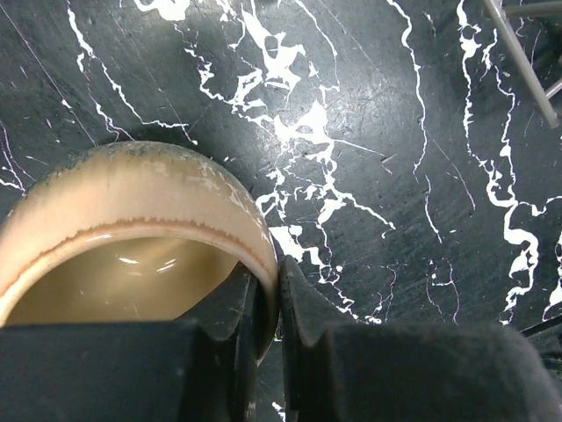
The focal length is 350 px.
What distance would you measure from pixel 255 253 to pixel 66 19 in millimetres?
126

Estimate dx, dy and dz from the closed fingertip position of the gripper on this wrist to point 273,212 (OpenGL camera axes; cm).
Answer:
(0.1, 1.9, -4.8)

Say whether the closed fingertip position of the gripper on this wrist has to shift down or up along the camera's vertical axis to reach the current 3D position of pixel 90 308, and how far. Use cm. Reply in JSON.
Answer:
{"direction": "down", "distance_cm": 2.2}

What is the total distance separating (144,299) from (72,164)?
0.076 metres

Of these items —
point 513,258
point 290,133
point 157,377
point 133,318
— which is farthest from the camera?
point 513,258

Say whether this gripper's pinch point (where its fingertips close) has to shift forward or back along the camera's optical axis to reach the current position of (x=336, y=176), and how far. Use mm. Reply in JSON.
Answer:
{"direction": "forward", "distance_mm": 44}

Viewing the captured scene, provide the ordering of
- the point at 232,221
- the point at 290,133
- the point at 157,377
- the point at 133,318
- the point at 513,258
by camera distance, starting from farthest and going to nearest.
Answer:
the point at 513,258 > the point at 290,133 > the point at 133,318 > the point at 232,221 > the point at 157,377

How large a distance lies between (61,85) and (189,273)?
102 mm

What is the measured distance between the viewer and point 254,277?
0.111 metres

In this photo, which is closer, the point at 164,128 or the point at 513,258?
the point at 164,128

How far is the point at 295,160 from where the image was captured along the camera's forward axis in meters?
0.185

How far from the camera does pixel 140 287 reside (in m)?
0.161

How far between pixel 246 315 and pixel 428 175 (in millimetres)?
161

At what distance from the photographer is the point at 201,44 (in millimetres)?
152

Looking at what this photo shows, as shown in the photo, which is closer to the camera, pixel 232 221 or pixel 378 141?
pixel 232 221

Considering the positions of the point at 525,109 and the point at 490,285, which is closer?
the point at 525,109

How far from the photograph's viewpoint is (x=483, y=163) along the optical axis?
0.676ft

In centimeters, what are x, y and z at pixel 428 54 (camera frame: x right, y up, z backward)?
(7.7, 8.0, -17.1)

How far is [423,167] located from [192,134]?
5.17 inches

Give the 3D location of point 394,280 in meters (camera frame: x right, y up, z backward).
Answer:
(0.083, -0.046, -0.237)

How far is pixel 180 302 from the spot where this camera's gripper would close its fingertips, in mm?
53

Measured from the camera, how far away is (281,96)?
16.9 cm

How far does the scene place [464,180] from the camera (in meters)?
0.209

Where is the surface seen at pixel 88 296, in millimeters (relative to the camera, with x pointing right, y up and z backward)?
(-81, -36, -148)

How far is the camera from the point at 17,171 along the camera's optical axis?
0.535 ft

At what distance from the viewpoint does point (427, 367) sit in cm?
3.1

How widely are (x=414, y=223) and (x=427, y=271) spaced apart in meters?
0.043
